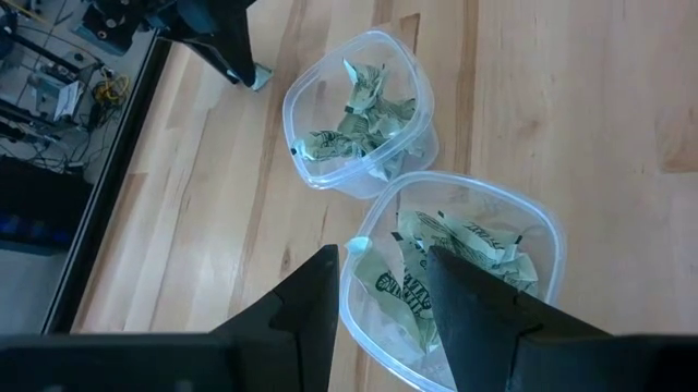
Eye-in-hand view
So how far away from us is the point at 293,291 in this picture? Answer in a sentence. Looking through the camera, the point at 293,291 is about 74 millimeters away.
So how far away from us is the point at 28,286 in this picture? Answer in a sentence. Looking through the camera, the point at 28,286 is about 2380 millimeters away.
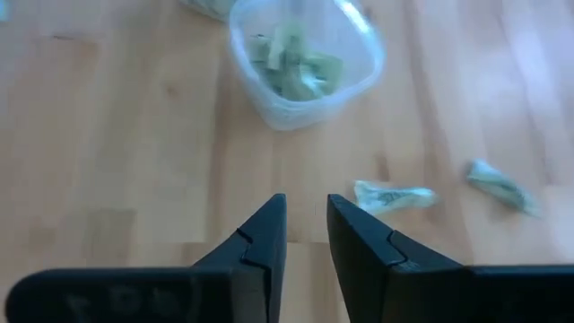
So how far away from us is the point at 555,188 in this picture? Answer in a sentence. Looking through the camera, the point at 555,188 is about 238 millimeters away.
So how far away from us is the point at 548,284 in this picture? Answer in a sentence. Looking through the camera, the point at 548,284 is about 35 millimeters away.
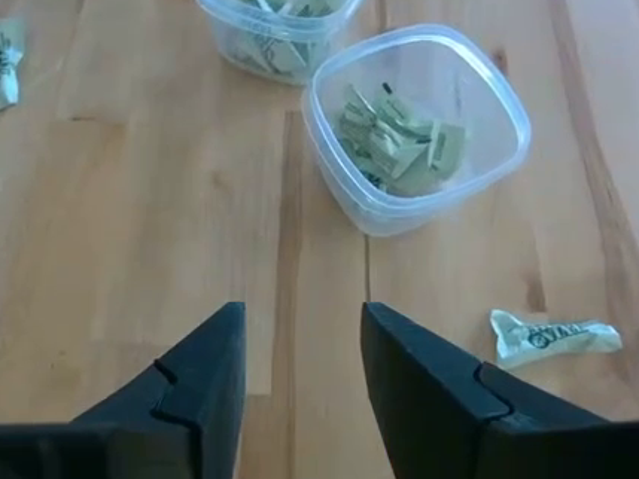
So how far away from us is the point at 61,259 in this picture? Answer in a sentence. Looking through the camera, the point at 61,259 is about 230 millimeters away.
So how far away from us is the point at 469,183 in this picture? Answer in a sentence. Looking through the camera, the point at 469,183 is about 204 millimeters away.
